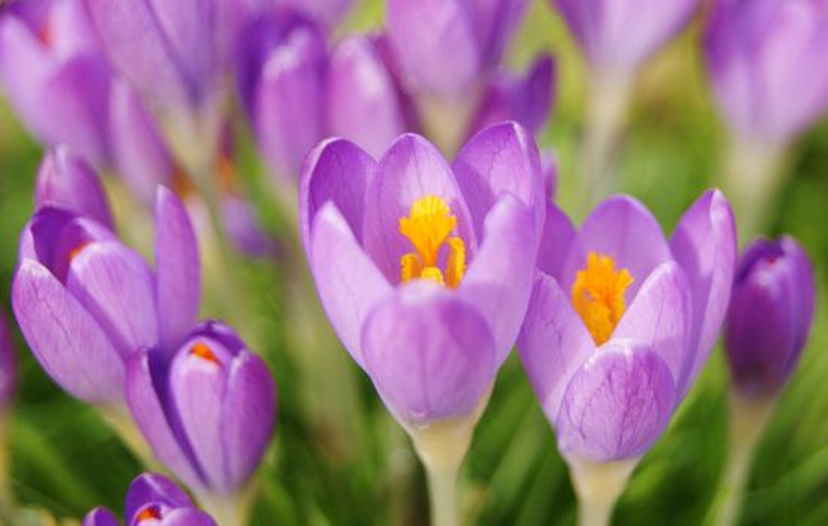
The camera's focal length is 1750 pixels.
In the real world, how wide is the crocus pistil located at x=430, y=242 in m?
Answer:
0.009
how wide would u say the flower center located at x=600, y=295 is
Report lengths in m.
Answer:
0.007
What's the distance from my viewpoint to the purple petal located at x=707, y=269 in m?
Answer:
0.252
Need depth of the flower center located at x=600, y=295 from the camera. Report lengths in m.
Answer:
0.252
